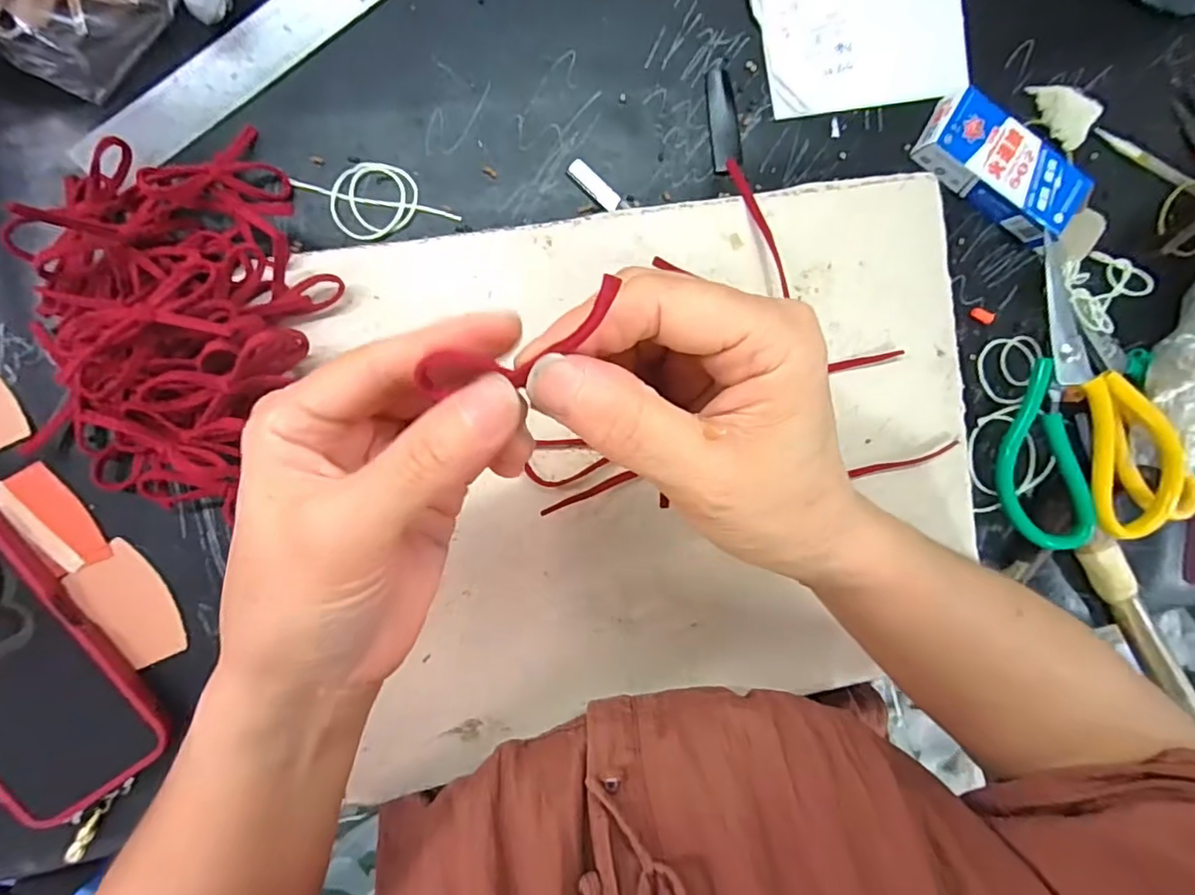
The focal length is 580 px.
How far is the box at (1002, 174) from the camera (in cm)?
35.8
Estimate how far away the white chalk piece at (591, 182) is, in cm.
33.8
